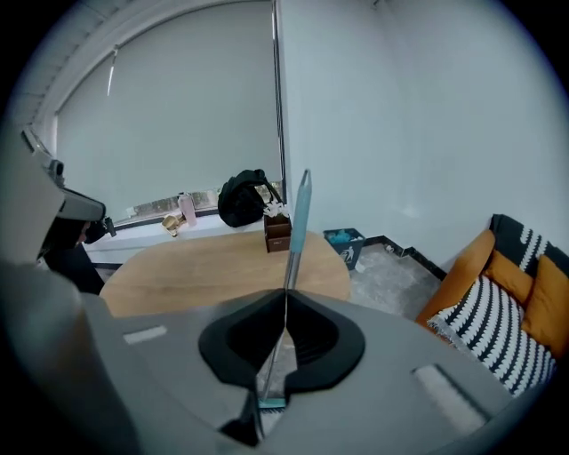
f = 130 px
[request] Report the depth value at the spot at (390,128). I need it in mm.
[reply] 748
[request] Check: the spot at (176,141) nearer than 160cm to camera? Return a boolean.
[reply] true
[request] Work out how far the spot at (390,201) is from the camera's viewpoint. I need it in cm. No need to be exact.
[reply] 101
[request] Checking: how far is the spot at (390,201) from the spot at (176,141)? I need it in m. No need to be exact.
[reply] 1.87
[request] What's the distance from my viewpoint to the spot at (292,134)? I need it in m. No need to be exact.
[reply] 0.73
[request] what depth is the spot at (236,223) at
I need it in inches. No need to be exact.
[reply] 34
